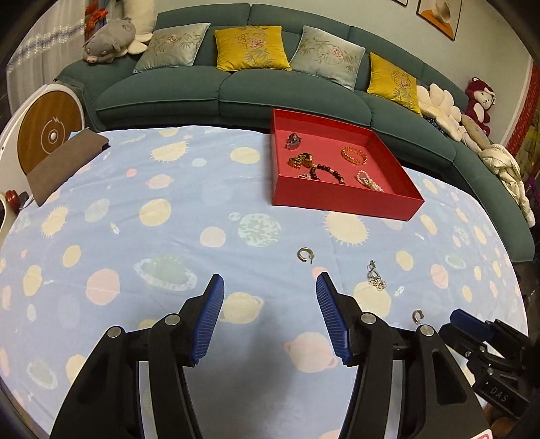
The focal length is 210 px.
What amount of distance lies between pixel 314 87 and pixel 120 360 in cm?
107.2

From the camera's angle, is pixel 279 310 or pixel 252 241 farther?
pixel 252 241

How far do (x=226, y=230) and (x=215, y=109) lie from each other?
0.787m

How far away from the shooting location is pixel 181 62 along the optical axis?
2.718 feet

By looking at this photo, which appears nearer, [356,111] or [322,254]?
[322,254]

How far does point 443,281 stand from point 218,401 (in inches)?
13.30

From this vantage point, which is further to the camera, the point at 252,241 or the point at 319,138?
the point at 319,138

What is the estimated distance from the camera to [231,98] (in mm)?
753

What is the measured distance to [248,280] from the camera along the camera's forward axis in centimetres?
20.5

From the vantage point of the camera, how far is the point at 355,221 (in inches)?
11.12

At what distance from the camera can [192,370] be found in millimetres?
139

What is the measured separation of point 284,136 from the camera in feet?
1.315

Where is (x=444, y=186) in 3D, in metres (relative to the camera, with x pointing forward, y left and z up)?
(0.440, -0.500, 0.116)

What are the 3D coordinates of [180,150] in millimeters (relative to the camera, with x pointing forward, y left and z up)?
(324, 158, 133)

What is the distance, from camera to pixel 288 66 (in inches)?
37.35

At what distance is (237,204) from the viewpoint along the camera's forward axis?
0.876 ft

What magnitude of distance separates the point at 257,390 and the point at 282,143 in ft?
1.280

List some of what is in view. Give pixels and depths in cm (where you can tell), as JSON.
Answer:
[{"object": "gold bangle", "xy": [354, 154]}, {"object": "brown pouch", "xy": [64, 162]}, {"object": "sparkly silver earring", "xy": [375, 276], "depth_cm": 22.6}, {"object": "hoop earring", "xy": [304, 254]}, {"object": "dark bead bracelet", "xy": [329, 170]}, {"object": "gold brooch", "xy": [300, 159], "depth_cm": 33.8}]
